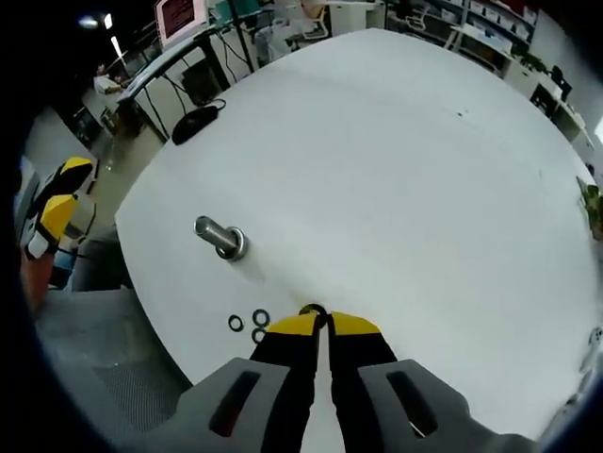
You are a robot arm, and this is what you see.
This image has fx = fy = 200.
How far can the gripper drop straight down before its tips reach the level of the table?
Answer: The drop is 2.2 inches.
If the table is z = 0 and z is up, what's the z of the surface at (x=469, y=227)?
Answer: It's 0.0 inches up.
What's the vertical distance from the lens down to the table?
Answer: The camera is at 7.7 inches.
